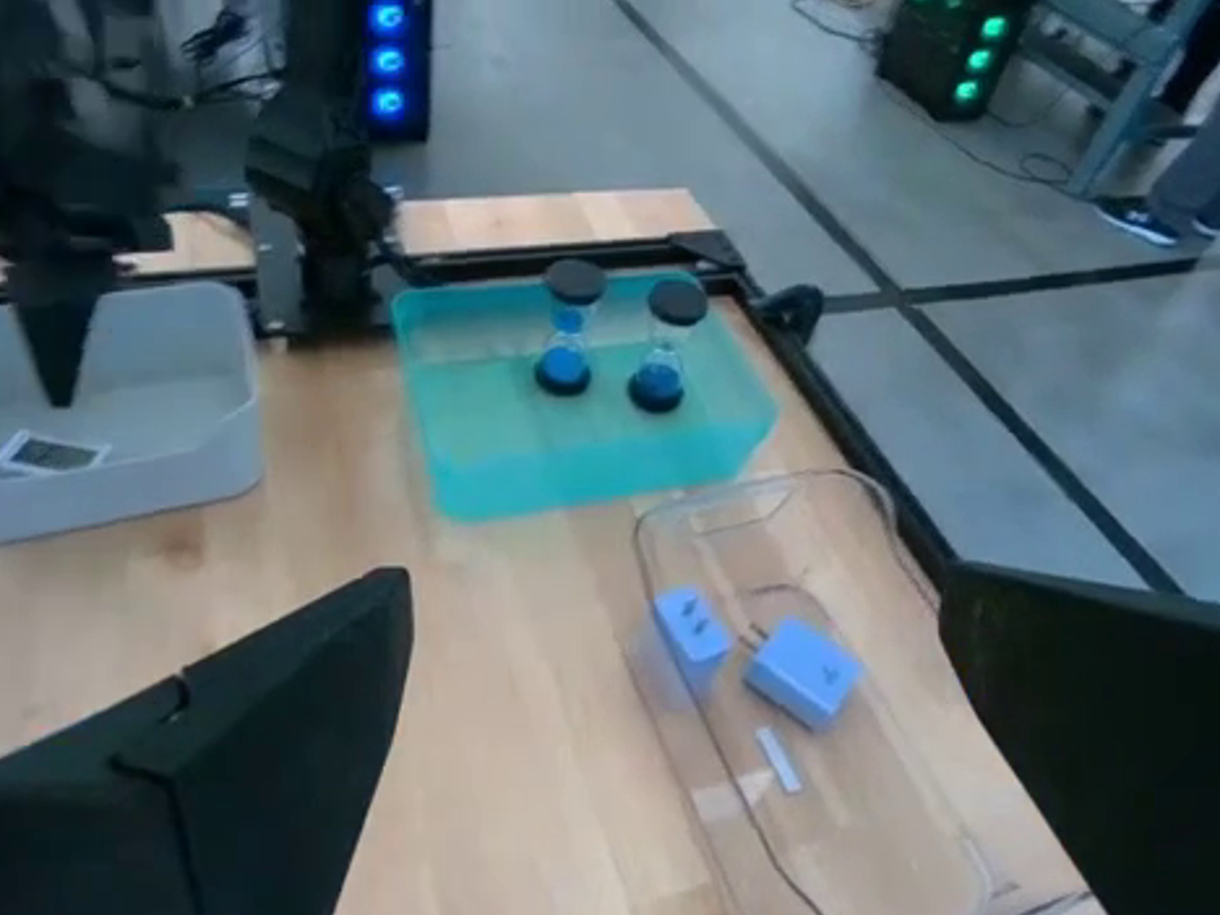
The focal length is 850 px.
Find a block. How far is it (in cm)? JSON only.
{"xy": [801, 671], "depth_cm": 51.0}
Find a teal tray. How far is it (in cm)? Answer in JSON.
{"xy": [626, 452], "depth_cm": 58.8}
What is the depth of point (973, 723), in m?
0.537
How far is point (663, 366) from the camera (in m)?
0.681
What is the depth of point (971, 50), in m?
3.193
